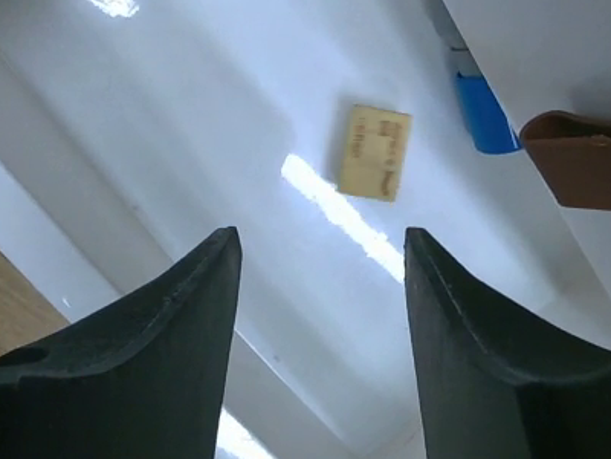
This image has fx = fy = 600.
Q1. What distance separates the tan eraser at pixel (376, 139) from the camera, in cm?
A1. The depth is 22.5cm.

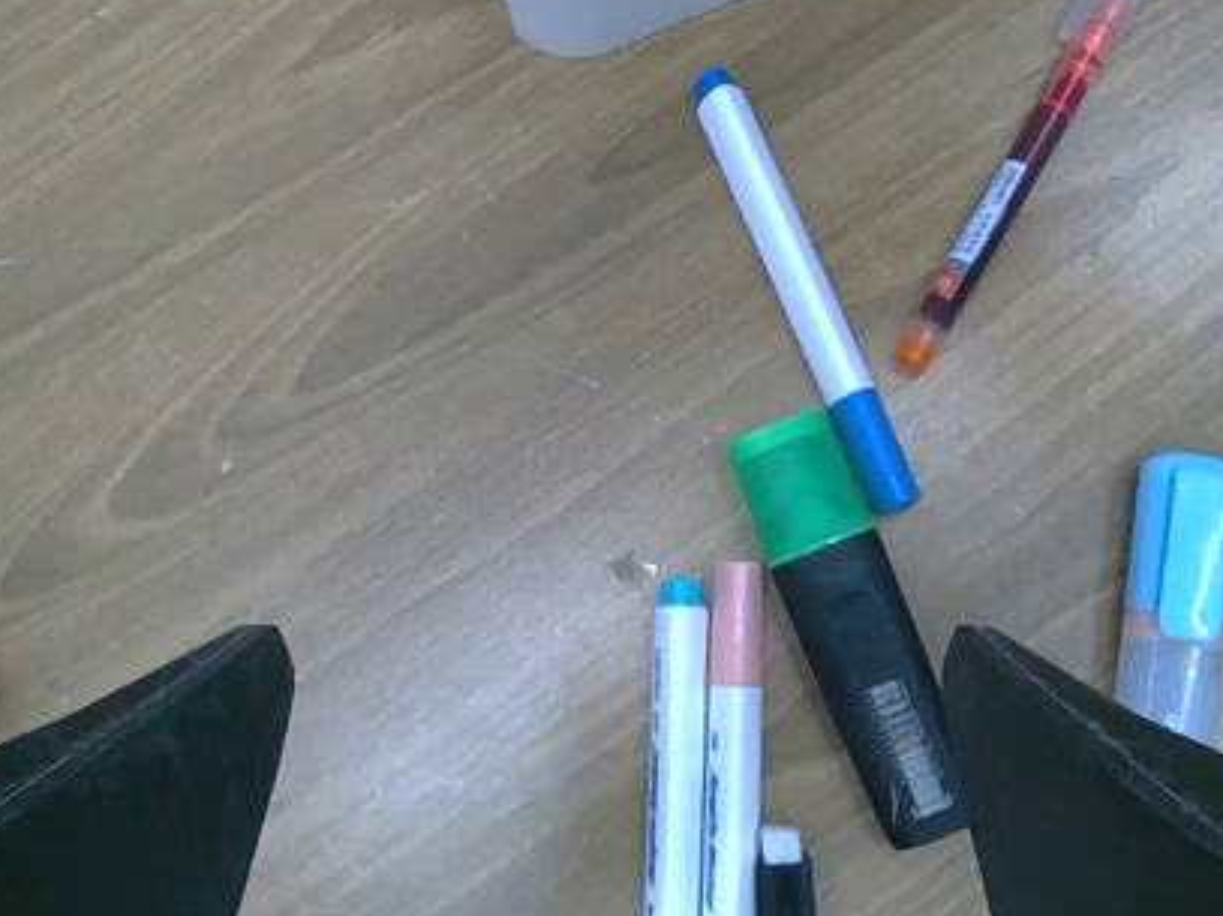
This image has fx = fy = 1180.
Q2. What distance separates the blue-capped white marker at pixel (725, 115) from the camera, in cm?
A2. The depth is 30.1cm.

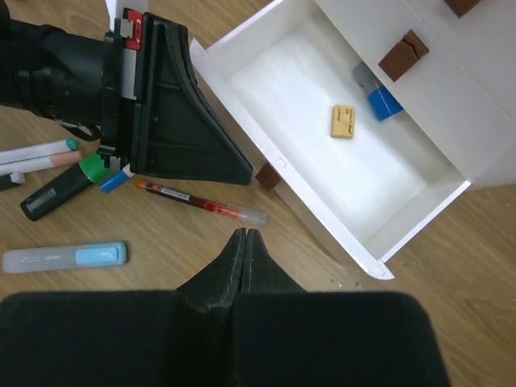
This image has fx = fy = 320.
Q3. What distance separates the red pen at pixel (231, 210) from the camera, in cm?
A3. The depth is 33.2cm.

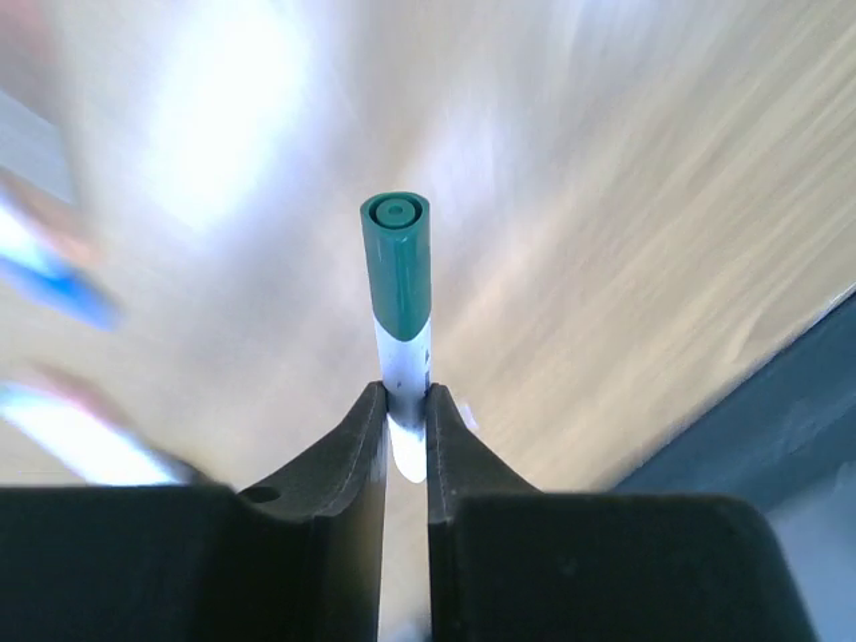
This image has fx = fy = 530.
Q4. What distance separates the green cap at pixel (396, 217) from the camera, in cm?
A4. The depth is 9.9cm.

